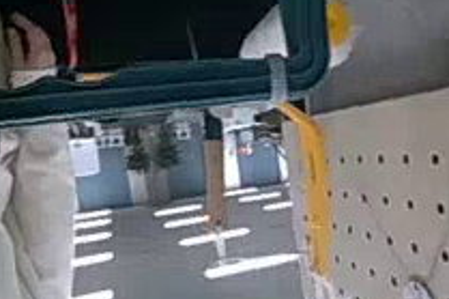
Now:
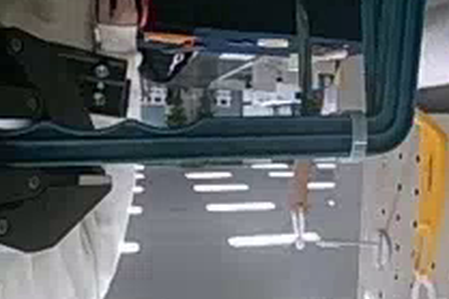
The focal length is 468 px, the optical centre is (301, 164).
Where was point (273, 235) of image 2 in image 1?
[247, 260]
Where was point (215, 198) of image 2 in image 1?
[187, 233]
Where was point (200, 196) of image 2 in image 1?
[172, 233]
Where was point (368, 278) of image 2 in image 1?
[305, 288]
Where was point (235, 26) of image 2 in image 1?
[170, 57]
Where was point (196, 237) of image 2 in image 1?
[169, 275]
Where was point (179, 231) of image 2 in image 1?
[150, 271]
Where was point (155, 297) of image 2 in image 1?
out of view
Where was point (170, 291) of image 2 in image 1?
out of view
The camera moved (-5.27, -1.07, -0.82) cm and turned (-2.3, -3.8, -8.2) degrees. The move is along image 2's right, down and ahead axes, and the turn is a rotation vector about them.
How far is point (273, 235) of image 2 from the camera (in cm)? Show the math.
In image 1: (247, 260)
Lens distortion: small
Without the rotation = (247, 260) rotated by (2.3, 3.8, 8.2) degrees = (267, 234)
Shift in x = 267 - 273 = -6 px, too small to triangulate
Depth: about 428.3 cm
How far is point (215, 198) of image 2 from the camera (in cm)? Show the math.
In image 1: (187, 233)
Lens distortion: small
Without the rotation = (187, 233) rotated by (2.3, 3.8, 8.2) degrees = (213, 199)
Shift in x = 213 - 215 = -2 px, too small to triangulate
Depth: about 441.5 cm
